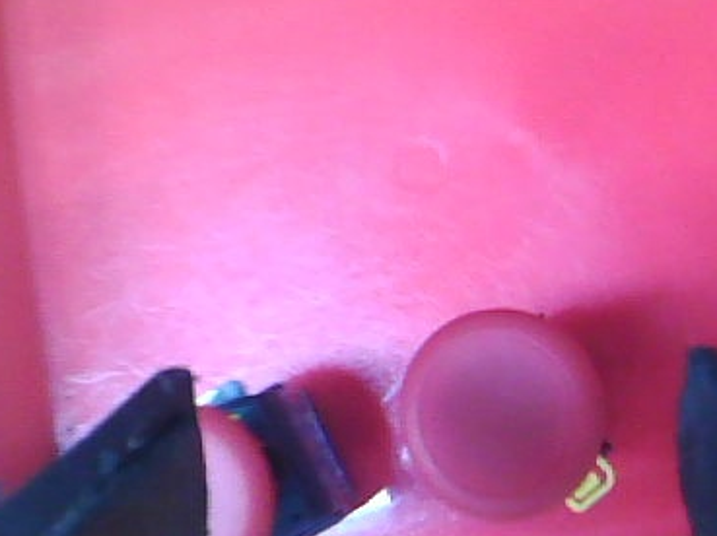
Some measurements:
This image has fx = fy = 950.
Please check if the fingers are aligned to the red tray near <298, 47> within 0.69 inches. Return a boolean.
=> false
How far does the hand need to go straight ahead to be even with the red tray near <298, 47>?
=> 173 millimeters
